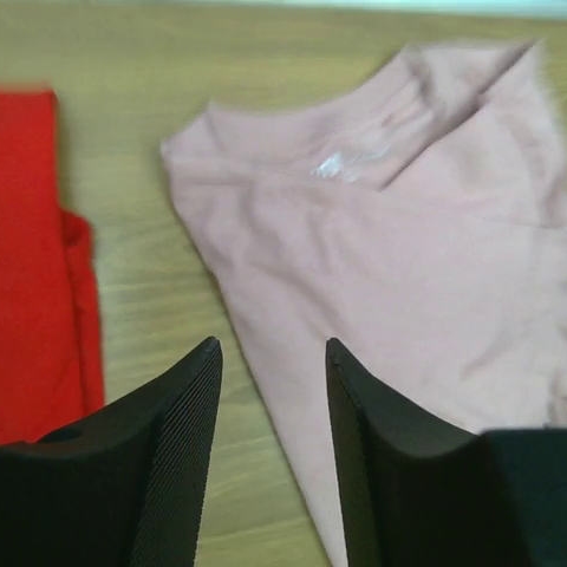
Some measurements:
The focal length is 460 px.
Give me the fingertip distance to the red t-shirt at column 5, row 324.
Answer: About 13.5 cm.
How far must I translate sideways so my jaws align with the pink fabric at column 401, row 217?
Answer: Right by 7.6 cm.
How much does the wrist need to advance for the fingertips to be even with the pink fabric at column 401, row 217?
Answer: About 13.8 cm.
